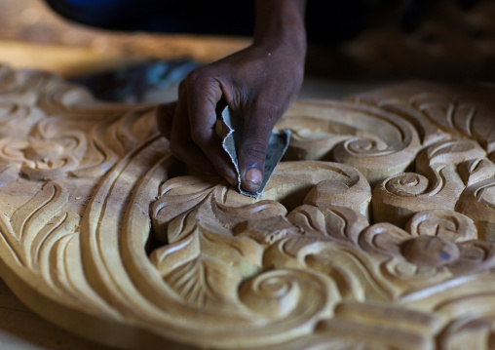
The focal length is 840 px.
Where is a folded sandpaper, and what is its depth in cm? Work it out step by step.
Pixel: (235, 144)
Opposite edges: (222, 110), (273, 171)
Apparent size = sqrt((273 - 222)**2 + (171 - 110)**2) = 80 px
Physical size ~ 5.5 cm
Distance = focal length * physical size / apparent size = 840 * 5.5 / 80 = 57.8 cm
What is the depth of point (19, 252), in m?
0.519
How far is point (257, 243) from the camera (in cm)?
51.3
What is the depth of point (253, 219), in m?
0.530
